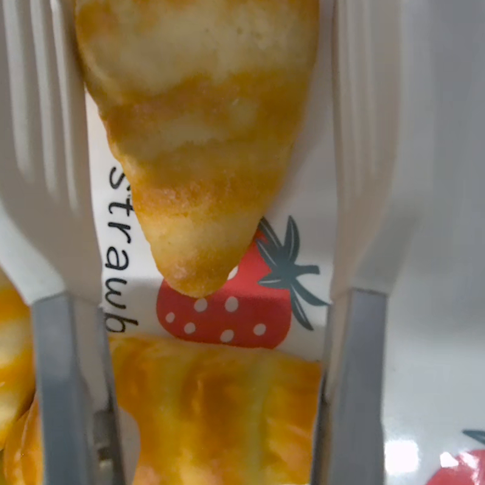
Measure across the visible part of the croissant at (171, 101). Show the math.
Physical span ≈ 5.6 cm
Edge pixels: (96, 101), (305, 101)
Span in pixels = 305 - 96 = 209 px
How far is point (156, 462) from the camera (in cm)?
12.3
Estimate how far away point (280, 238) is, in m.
0.14
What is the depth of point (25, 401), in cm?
18.4
